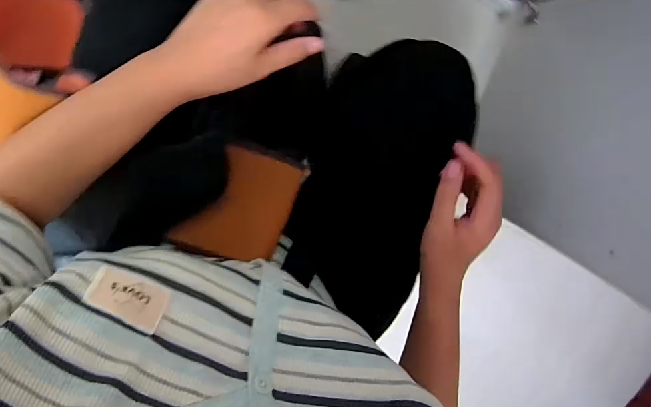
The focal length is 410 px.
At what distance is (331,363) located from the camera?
23.3 cm

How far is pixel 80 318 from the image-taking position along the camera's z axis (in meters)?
0.173

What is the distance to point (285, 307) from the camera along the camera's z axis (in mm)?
257

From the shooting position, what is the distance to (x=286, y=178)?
0.397 m

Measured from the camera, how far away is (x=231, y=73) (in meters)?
0.276

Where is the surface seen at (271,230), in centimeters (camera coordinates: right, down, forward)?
(-5.2, 2.6, 39.4)

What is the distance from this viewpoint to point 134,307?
0.194m

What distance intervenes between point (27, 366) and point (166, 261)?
113 millimetres

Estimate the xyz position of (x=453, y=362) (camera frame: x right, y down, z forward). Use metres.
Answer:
(0.141, 0.167, 0.390)

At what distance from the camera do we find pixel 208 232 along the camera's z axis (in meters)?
0.377

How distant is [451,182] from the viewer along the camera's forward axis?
0.313m

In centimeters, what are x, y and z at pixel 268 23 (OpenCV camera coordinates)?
(-3.8, -13.0, 27.5)

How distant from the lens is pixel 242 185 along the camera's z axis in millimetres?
381
